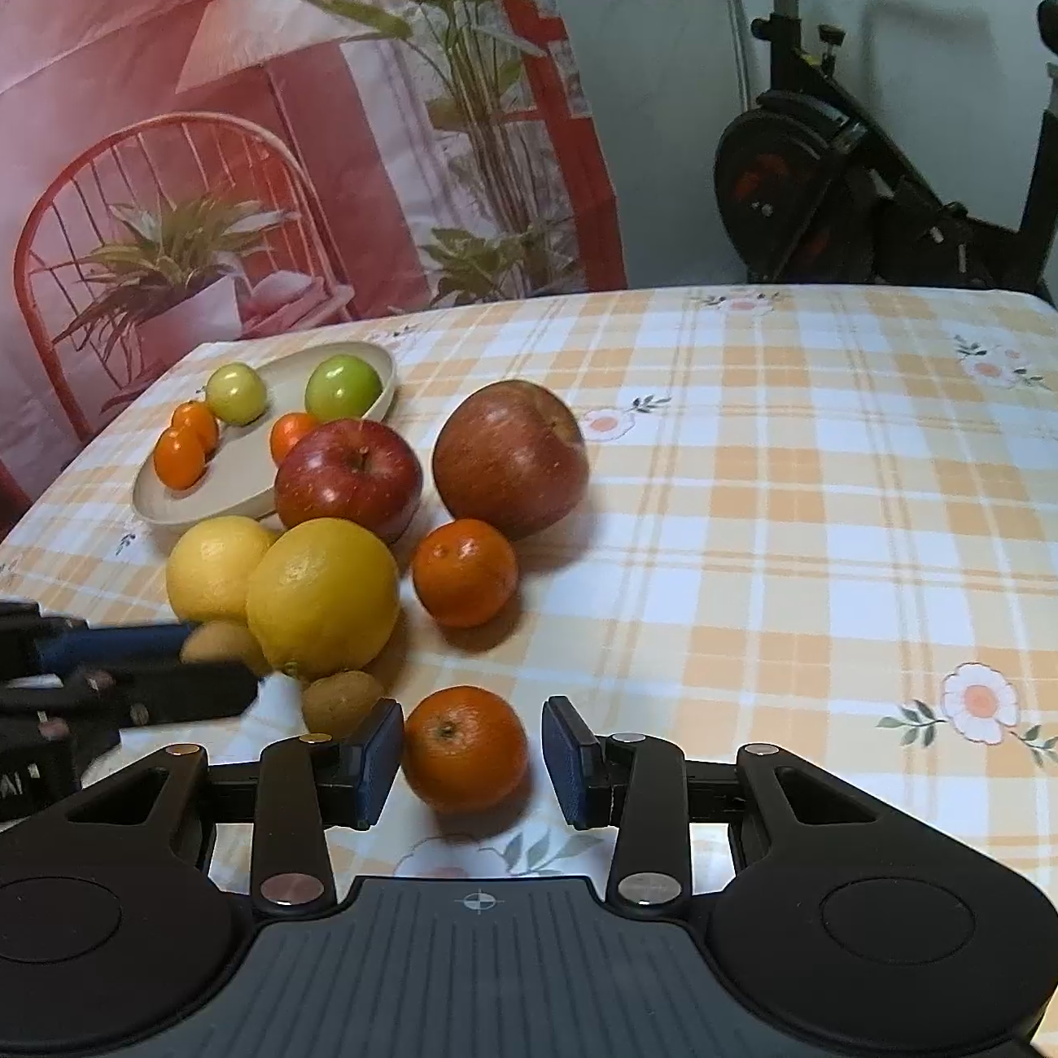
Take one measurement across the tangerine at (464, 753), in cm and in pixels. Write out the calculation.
Real span ≈ 3.7 cm
Edge pixels: (459, 686), (470, 813)
Span in the image = √((470 − 459)² + (813 − 686)²) = 127 px
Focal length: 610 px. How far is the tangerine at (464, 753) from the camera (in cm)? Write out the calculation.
Depth = focal length × real span / span in the image = 610 × 3.7 / 127 = 17.8 cm
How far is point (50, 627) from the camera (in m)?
0.161
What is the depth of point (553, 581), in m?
0.236
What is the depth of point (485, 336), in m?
0.424
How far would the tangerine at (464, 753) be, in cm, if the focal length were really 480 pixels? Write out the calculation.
Depth = focal length × real span / span in the image = 480 × 3.7 / 127 = 14.0 cm
